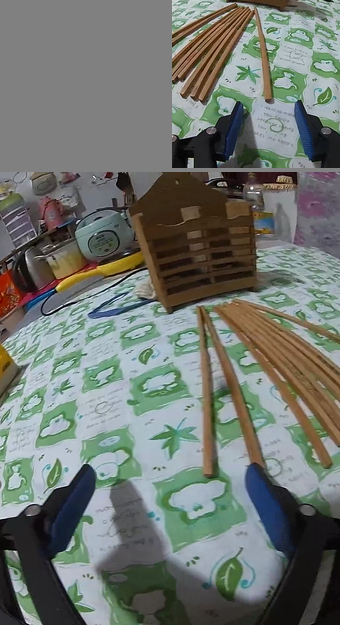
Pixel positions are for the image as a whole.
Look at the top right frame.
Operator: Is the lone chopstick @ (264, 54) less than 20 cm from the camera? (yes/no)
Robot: Yes
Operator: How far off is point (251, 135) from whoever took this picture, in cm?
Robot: Roughly 11.6 cm
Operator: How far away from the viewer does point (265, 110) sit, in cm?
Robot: Roughly 13.1 cm
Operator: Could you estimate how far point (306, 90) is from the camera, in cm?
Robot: Roughly 14.3 cm
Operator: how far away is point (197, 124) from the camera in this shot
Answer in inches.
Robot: Roughly 4.7 in
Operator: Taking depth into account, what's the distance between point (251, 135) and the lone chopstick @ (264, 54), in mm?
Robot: Roughly 103 mm
